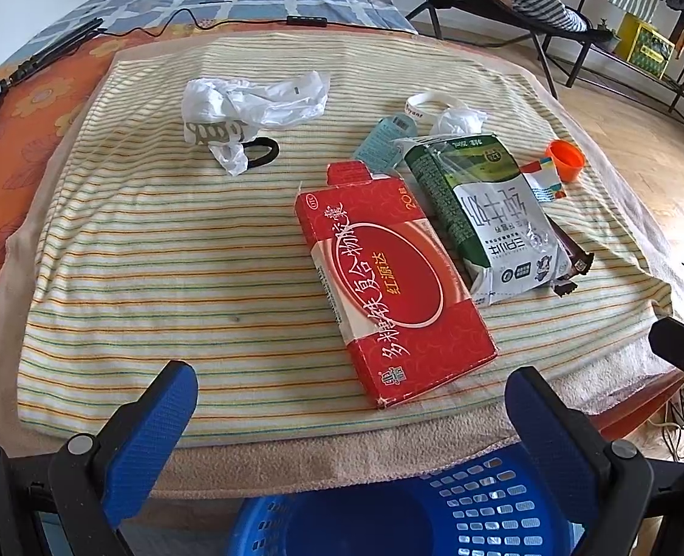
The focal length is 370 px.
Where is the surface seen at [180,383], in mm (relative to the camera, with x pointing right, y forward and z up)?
(-45, 95, -30)

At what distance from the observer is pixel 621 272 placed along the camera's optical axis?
0.270 metres

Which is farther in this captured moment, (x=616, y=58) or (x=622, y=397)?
(x=616, y=58)

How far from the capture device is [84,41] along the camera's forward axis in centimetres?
43.5

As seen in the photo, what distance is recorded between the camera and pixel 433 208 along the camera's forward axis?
0.261 m

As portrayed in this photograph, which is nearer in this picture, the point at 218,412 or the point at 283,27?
the point at 218,412

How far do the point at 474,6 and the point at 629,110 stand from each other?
132.7 cm

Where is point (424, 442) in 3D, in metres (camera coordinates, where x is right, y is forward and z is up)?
(0.043, 0.182, -0.087)

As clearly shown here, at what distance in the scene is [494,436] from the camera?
7.45 inches

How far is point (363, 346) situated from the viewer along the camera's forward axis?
185 millimetres

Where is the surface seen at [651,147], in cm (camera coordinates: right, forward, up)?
(143.8, 121.5, 58.3)

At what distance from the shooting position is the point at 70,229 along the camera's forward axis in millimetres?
213

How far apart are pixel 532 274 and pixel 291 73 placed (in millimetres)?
313

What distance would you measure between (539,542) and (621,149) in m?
1.477

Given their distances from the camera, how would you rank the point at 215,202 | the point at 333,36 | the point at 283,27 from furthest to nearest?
the point at 283,27 → the point at 333,36 → the point at 215,202

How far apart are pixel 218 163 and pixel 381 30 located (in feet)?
1.548

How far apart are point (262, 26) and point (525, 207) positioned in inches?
19.41

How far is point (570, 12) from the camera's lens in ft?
2.497

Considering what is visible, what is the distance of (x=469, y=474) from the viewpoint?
0.978 feet

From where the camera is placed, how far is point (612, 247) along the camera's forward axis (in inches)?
11.23

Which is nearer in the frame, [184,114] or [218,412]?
[218,412]

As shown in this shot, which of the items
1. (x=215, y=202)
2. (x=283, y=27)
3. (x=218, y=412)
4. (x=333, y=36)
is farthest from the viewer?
(x=283, y=27)

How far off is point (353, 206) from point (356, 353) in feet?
0.288
